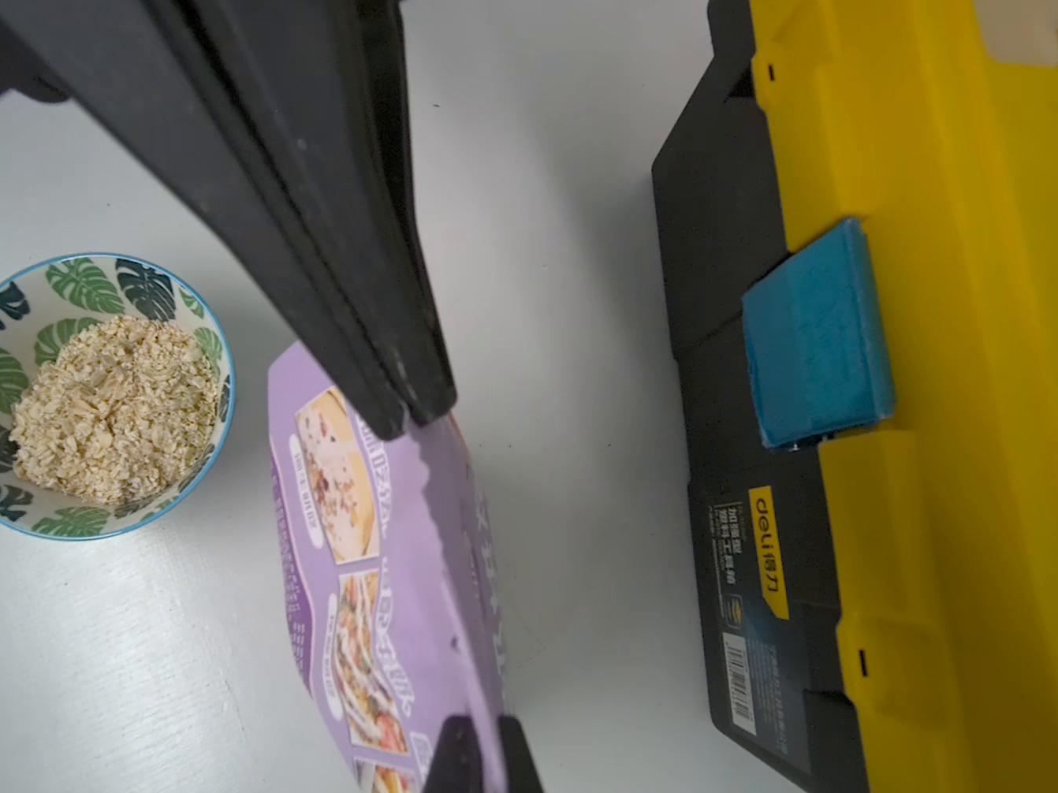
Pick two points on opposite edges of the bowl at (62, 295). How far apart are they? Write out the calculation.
Real span ≈ 12.2 cm
Edge pixels: (83, 255), (83, 539)
Span in pixels = 539 - 255 = 284 px
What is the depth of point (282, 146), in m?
0.064
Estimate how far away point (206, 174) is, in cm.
6.4
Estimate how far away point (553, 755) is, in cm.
28.7
